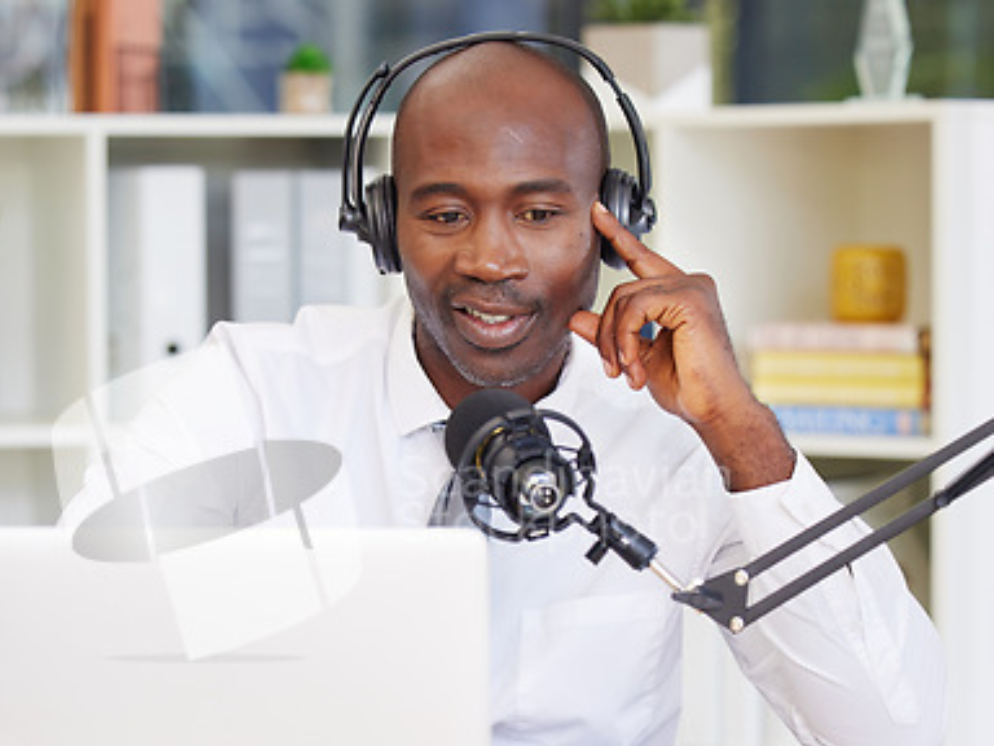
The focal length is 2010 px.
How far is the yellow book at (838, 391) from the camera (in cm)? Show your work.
Opposite edges: (752, 389), (925, 394)
Real span parallel to the image plane ≈ 24.4 cm
Apparent span = sqrt((925 - 752)^2 + (394 - 389)^2) = 173 px
Distance = focal length * real span / apparent span = 2010 * 24.4 / 173 = 283.5 cm
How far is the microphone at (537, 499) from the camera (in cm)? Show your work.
Opposite edges: (454, 409), (679, 591)
Real span parallel to the image plane ≈ 20.1 cm
Apparent span = sqrt((679 - 454)^2 + (591 - 409)^2) = 289 px
Distance = focal length * real span / apparent span = 2010 * 20.1 / 289 = 139.8 cm
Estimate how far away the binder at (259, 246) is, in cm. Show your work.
Opposite edges: (264, 170), (262, 321)
Real span parallel to the image plane ≈ 22.2 cm
Apparent span = sqrt((264 - 262)^2 + (321 - 170)^2) = 151 px
Distance = focal length * real span / apparent span = 2010 * 22.2 / 151 = 295.5 cm
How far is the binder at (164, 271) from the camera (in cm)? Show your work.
Opposite edges: (156, 166), (157, 360)
Real span parallel to the image plane ≈ 28.4 cm
Apparent span = sqrt((157 - 156)^2 + (360 - 166)^2) = 194 px
Distance = focal length * real span / apparent span = 2010 * 28.4 / 194 = 294.2 cm
